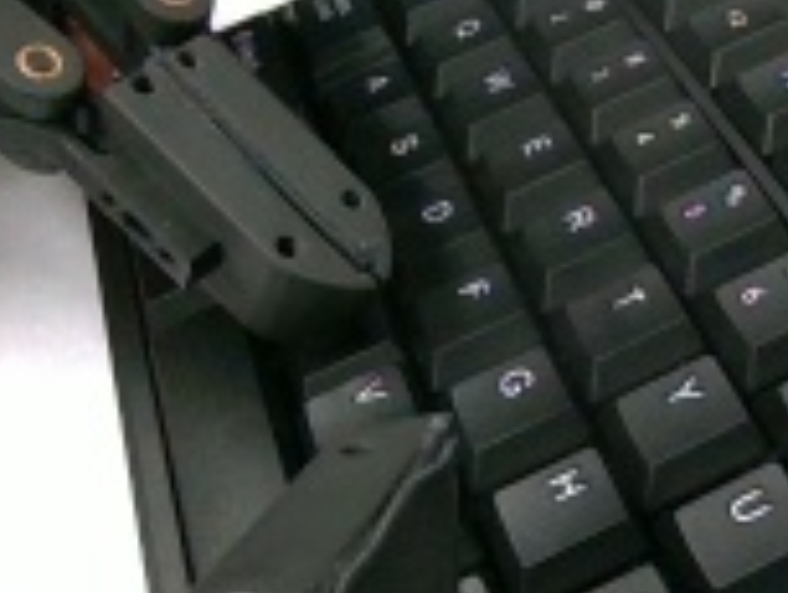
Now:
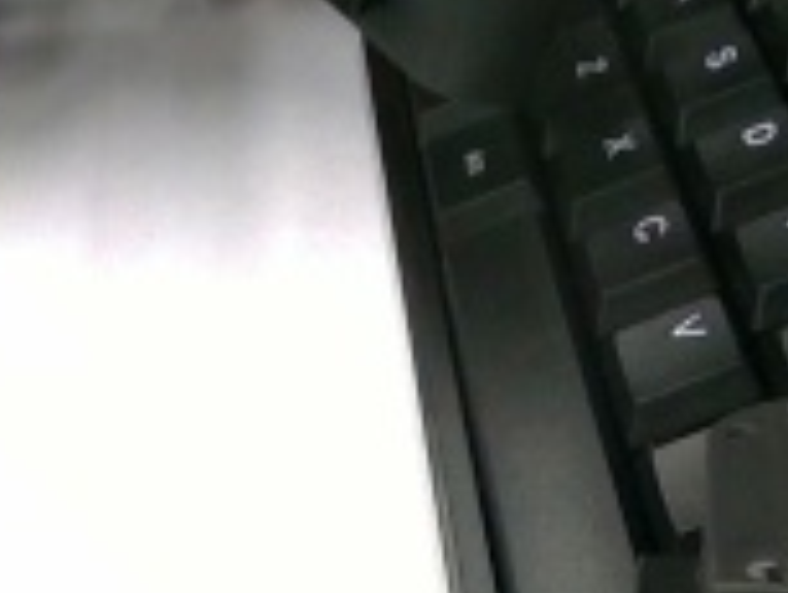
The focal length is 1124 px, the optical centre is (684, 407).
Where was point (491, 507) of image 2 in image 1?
[191, 573]
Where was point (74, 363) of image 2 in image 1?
out of view
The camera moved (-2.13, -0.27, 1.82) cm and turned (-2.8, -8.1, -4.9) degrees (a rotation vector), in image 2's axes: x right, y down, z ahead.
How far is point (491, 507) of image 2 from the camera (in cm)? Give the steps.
In image 1: (191, 573)
Lens distortion: small
With the camera's turn undone = (191, 573) rotated by (2.8, 8.1, 4.9) degrees = (363, 477)
Parallax in x = 363 − 491 = -128 px
Pixels from centre = 363 − 684 = -321 px
Depth = (focal length × move right − pixels from centre × move ahead) ÷ parallax = (1124 × (-2.13) − (-321) × 1.82) ÷ (-128) = (-2394.12 − (-584.22)) ÷ (-128) = -1809.9 ÷ (-128) = 14.1 cm
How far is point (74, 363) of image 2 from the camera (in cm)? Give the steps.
In image 1: out of view, so can't triangulate
Depth ≈ 19.1 cm
